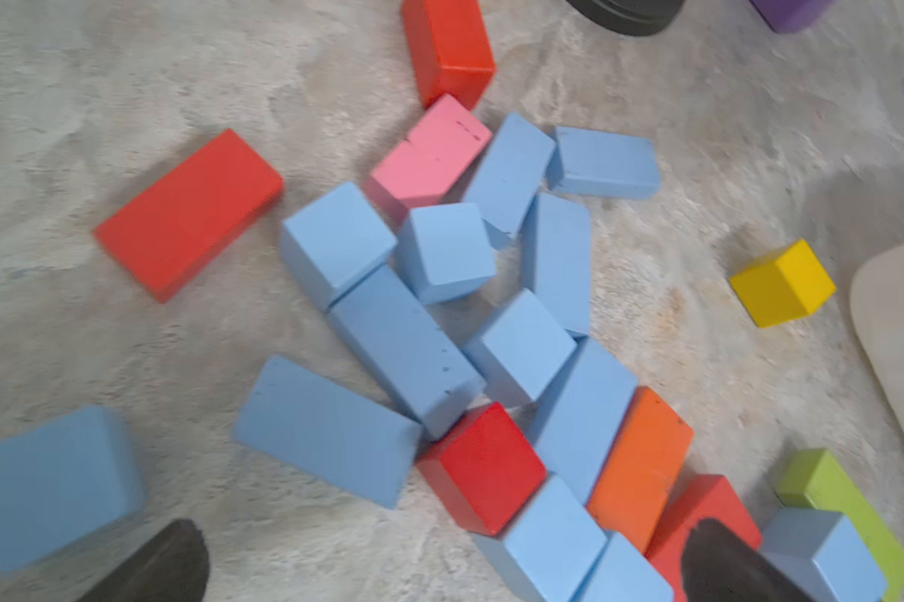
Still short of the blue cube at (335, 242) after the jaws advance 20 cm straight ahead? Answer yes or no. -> no
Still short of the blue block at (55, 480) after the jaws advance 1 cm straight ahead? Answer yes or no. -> yes
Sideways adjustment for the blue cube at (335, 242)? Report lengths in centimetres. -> 3.9 cm left, more or less.
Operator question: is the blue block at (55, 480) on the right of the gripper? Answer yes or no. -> no
